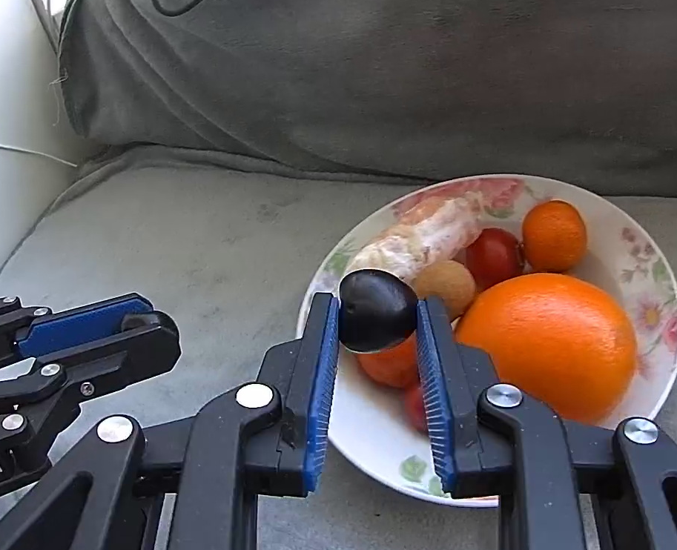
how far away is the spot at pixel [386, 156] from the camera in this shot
30.7 centimeters
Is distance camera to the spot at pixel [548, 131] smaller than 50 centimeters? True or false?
True
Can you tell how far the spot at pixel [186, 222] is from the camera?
35.9 centimeters
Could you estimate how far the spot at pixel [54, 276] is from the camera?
36.6 centimeters
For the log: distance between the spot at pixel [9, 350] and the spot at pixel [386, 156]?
25.9 centimeters
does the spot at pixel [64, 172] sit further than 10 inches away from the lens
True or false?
True
